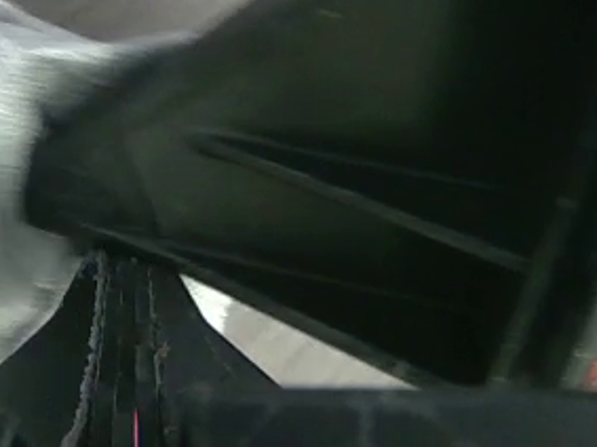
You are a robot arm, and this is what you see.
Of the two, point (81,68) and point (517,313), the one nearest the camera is point (517,313).
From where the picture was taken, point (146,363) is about 91 millimetres away.
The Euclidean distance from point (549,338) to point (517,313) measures 5 millimetres.
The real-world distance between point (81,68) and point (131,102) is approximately 18 millimetres.
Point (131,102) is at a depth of 121 millimetres.
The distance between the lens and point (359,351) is 125 millimetres.
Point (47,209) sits 134 millimetres from the camera.
